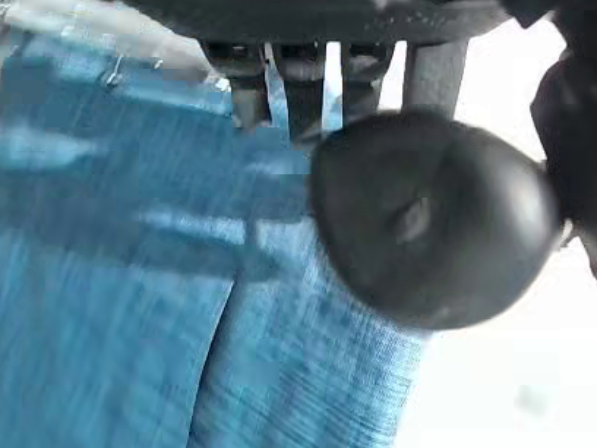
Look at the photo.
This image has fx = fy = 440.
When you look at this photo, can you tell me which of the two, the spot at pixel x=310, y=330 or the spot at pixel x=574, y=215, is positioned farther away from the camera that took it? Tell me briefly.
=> Probably the spot at pixel x=310, y=330.
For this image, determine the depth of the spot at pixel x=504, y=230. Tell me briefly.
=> I'd estimate 6.6 cm.
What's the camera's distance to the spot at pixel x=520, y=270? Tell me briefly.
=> Somewhere near 6.9 cm.
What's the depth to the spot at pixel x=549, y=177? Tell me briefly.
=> About 6.7 cm from the camera.
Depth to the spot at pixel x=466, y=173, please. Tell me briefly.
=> It's roughly 6.7 cm from the lens.
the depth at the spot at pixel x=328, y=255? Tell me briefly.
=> Estimated at 8.3 cm.
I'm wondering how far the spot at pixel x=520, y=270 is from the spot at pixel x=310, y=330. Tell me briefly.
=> About 18.6 cm, straight-line.
